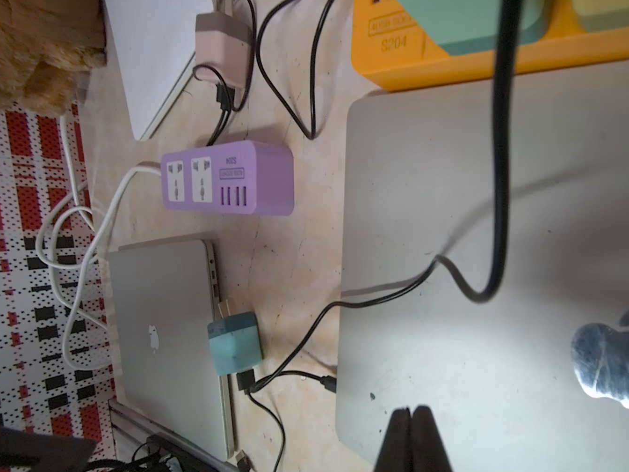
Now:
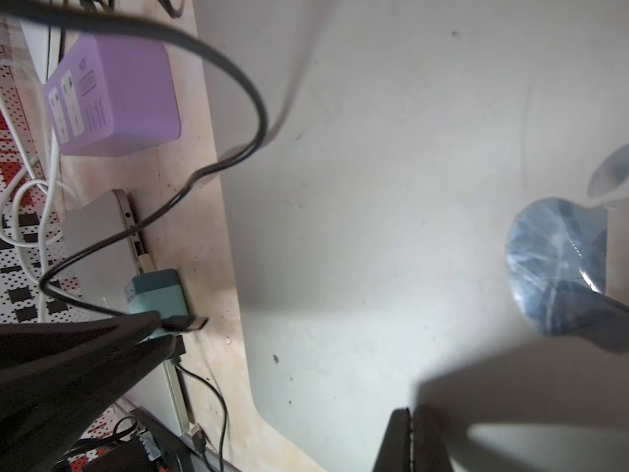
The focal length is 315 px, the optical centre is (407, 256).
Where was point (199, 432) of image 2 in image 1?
[244, 458]
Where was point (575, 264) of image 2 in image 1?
[611, 359]
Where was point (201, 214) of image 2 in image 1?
[299, 274]
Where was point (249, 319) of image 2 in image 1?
[351, 363]
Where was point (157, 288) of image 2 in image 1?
[241, 328]
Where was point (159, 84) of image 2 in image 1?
[285, 178]
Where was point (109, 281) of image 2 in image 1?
[166, 312]
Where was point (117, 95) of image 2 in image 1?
[261, 187]
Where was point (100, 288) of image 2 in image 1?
[149, 316]
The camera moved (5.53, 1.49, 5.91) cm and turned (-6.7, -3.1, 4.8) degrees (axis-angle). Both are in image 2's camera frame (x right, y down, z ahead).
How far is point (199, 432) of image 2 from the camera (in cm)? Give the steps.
Same point in image 1: (244, 458)
Lens distortion: small, but non-square pixels can throw off triangulation
Estimated depth ≈ 27.6 cm
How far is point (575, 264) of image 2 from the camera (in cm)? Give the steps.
Same point in image 1: (611, 359)
Lens distortion: small, but non-square pixels can throw off triangulation
Estimated depth ≈ 6.4 cm
